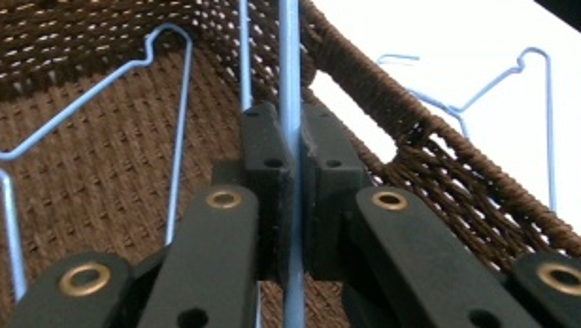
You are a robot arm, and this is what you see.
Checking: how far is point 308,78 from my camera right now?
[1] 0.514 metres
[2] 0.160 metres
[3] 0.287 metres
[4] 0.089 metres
3
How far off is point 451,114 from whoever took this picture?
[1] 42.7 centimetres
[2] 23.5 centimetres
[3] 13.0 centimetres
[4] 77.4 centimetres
1
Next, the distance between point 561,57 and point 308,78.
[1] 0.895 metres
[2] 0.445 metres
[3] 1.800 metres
2
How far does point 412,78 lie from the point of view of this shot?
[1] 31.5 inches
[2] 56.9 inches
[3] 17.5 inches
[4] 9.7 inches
3
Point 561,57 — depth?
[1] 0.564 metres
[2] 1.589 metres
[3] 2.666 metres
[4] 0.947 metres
1
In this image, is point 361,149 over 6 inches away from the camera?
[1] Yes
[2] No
1
